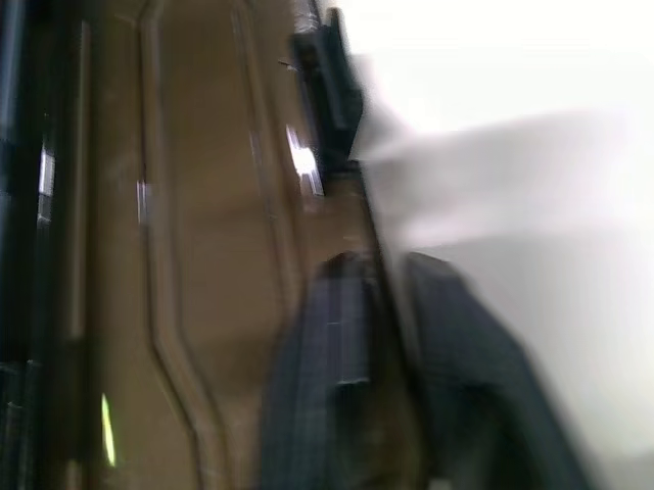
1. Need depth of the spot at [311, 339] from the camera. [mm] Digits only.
68
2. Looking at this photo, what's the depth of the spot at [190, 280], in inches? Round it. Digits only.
4
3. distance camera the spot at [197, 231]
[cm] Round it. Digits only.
11
